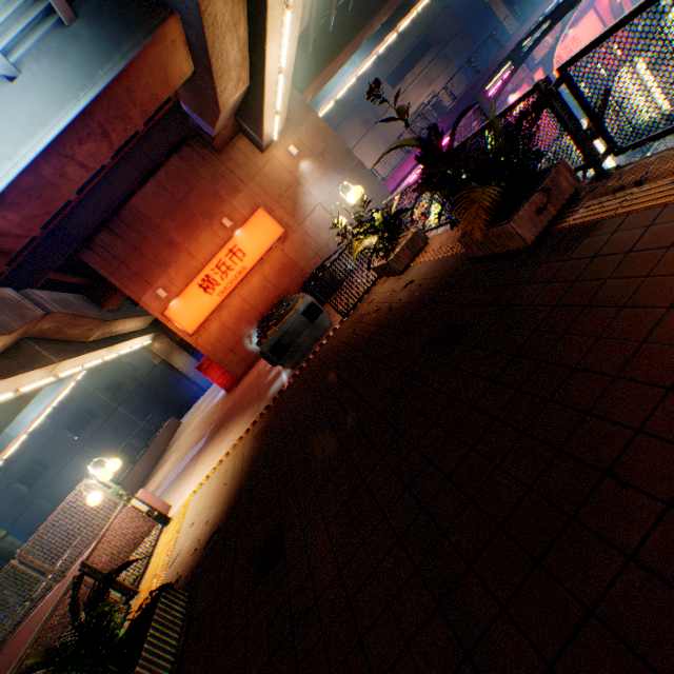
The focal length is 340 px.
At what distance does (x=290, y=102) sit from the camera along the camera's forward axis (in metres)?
15.8

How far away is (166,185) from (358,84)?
36.3 m

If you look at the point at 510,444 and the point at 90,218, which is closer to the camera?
the point at 510,444

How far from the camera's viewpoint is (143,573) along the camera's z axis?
6918mm

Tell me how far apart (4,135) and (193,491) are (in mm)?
9191

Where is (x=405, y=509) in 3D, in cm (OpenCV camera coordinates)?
(55, 137, 269)

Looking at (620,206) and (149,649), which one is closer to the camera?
(620,206)

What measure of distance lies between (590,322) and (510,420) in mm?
967

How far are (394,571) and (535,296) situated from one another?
8.89 feet

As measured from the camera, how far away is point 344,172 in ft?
55.0

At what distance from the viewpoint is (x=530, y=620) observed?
161cm

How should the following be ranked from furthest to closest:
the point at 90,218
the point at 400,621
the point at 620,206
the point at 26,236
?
the point at 90,218, the point at 26,236, the point at 620,206, the point at 400,621

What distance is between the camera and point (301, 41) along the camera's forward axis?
18234 millimetres

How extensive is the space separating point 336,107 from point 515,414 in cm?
4705

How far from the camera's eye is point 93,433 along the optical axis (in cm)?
3772

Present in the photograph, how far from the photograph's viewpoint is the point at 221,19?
791 cm

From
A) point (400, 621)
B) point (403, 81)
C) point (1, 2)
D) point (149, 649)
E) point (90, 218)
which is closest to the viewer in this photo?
point (400, 621)

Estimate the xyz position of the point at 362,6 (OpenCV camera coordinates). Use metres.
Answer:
(1.49, -19.07, 19.47)

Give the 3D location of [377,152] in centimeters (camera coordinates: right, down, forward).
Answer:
(505, -2303, 4200)

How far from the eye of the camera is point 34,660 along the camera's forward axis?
12.5 ft

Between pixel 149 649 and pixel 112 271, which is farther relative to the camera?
pixel 112 271

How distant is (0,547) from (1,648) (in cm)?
2797

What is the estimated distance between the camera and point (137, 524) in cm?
787
